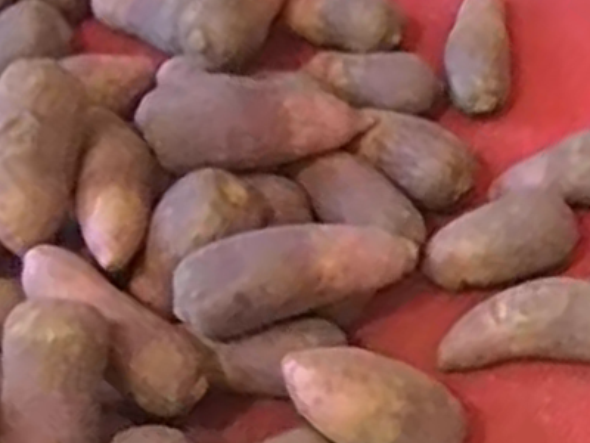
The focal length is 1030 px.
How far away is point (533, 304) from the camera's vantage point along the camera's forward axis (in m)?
0.812

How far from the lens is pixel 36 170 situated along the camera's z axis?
2.714ft

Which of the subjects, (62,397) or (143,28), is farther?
(143,28)

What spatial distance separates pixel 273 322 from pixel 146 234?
12.6cm

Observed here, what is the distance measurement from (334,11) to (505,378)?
39.2cm

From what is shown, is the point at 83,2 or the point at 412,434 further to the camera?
the point at 83,2

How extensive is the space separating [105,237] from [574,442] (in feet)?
1.364

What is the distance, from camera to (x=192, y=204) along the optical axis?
2.733 ft

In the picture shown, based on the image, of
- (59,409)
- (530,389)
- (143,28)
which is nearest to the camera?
(59,409)

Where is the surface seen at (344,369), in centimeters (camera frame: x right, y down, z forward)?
(3.7, 11.0, 75.8)

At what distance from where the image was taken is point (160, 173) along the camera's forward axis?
0.887 m

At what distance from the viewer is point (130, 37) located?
3.516 feet

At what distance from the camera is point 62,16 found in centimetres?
105.0

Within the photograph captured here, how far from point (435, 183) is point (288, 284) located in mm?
182

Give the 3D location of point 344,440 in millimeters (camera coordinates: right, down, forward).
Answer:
(36, 163, 753)

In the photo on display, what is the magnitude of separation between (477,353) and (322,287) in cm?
14.4

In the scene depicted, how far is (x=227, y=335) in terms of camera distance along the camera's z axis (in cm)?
79.7

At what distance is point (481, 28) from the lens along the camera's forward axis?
98.1 centimetres

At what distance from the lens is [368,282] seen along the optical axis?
32.40 inches

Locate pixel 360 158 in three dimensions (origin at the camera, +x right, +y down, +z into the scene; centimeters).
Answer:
(5.9, -5.5, 92.1)

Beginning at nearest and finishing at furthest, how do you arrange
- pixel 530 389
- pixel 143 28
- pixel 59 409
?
pixel 59 409
pixel 530 389
pixel 143 28

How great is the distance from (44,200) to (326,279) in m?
0.236

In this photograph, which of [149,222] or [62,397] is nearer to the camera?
[62,397]
